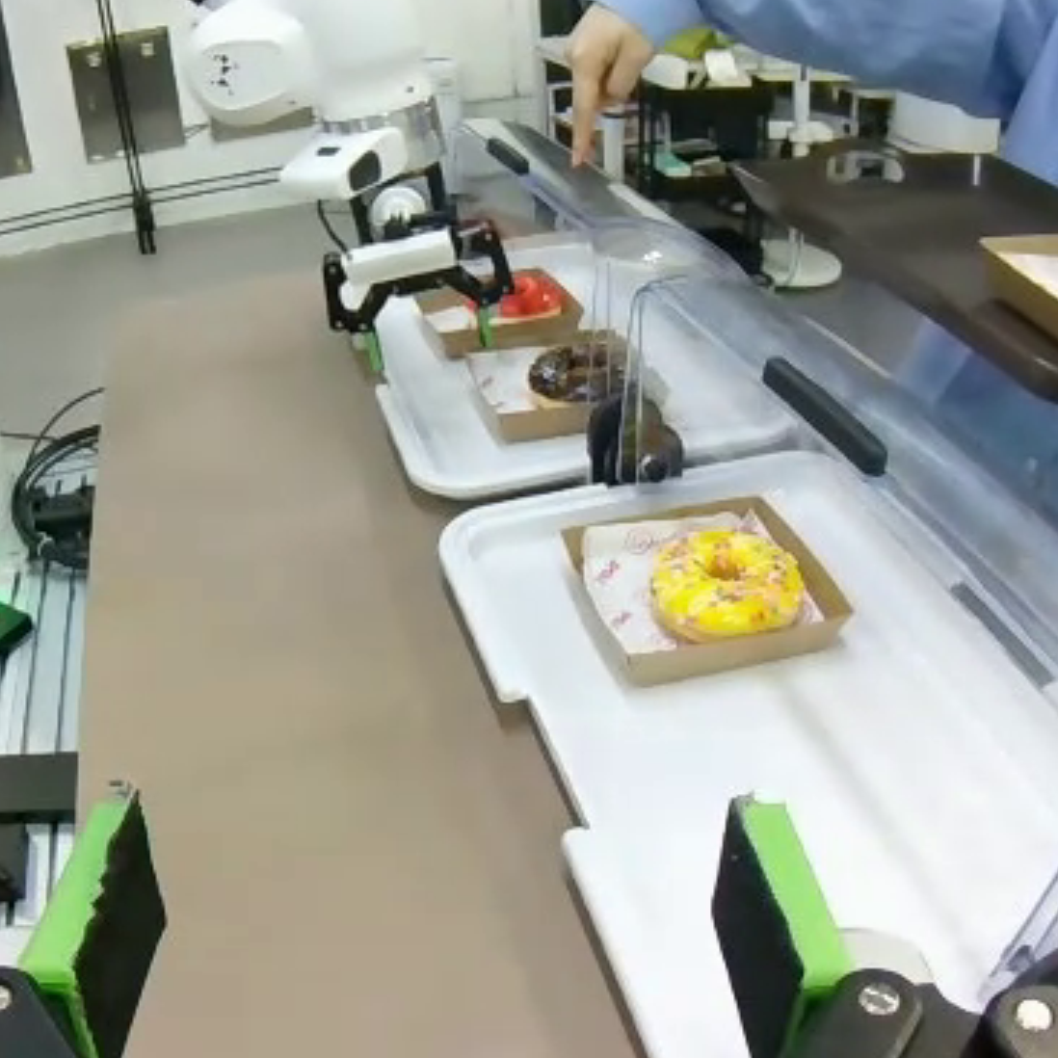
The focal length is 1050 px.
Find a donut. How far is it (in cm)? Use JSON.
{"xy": [724, 582], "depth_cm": 60.2}
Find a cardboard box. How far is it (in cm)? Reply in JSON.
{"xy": [692, 660], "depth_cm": 57.1}
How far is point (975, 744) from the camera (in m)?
0.51
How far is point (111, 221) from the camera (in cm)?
418.2
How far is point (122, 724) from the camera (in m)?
0.60
